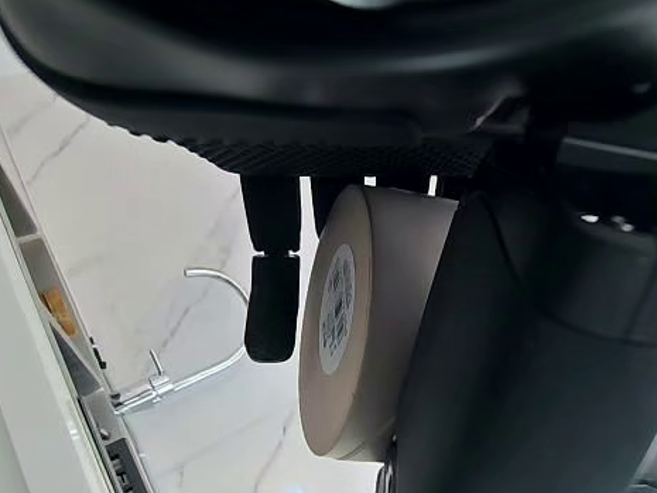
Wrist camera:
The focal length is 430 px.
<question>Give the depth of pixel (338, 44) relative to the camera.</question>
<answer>4.8 centimetres.</answer>
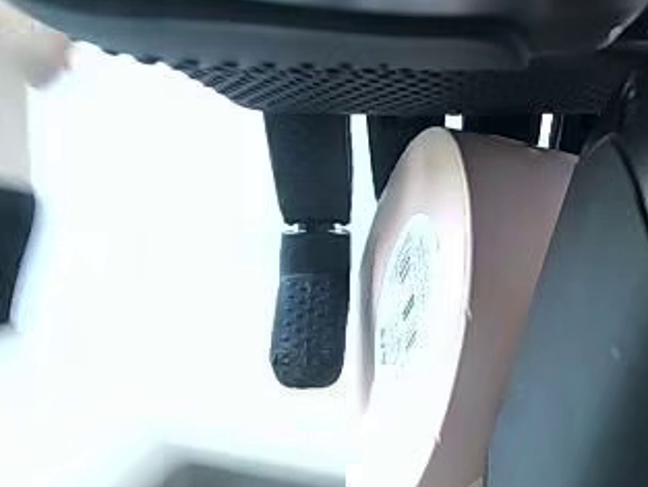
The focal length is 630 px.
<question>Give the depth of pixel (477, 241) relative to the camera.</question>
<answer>8.6 centimetres.</answer>
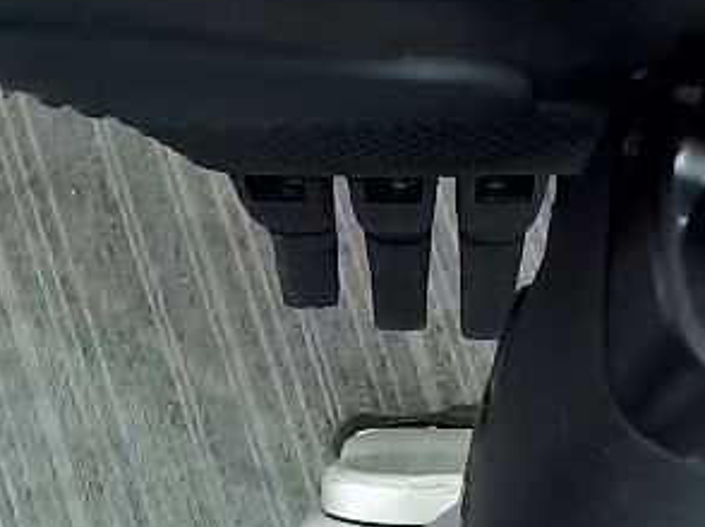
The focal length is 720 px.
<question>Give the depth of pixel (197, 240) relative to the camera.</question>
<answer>61.6 centimetres.</answer>
